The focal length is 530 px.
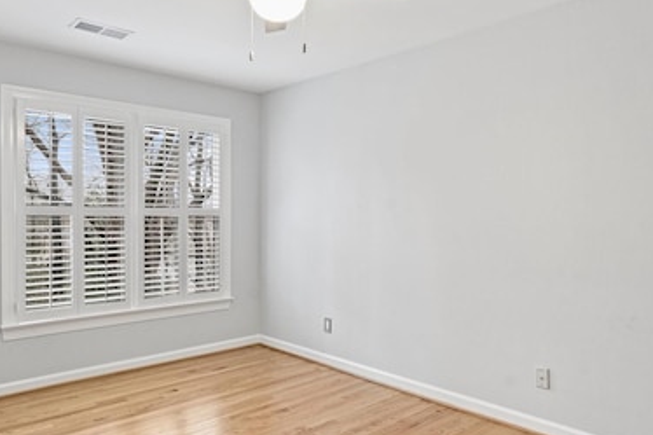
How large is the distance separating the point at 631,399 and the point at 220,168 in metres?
3.72

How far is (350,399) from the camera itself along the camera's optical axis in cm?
374

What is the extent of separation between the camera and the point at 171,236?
4.67 metres

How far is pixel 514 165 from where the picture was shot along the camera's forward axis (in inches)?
130

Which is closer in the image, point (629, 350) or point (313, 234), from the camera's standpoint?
point (629, 350)

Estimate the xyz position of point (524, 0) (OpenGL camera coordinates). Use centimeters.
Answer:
(114, 125, -303)

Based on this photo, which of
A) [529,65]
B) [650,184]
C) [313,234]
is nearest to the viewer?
[650,184]

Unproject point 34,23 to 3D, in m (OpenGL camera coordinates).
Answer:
(-1.89, 1.25, -3.39)

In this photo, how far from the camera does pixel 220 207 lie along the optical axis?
5004mm

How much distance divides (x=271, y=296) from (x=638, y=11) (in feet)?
12.3

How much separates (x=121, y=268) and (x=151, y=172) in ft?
2.77

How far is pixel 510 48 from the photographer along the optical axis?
332 centimetres

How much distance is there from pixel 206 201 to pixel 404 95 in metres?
2.11

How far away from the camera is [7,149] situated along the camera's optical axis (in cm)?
376

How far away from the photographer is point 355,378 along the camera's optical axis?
4.22 metres

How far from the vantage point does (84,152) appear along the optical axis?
412cm

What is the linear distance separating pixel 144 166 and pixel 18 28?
1361 millimetres

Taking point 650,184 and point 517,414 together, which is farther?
point 517,414

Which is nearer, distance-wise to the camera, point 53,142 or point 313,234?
point 53,142

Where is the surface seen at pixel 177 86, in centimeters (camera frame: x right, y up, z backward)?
(-133, 116, -467)

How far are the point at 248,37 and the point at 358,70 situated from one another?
1049 mm

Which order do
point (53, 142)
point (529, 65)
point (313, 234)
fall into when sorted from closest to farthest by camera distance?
point (529, 65), point (53, 142), point (313, 234)

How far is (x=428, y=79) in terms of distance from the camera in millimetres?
3775
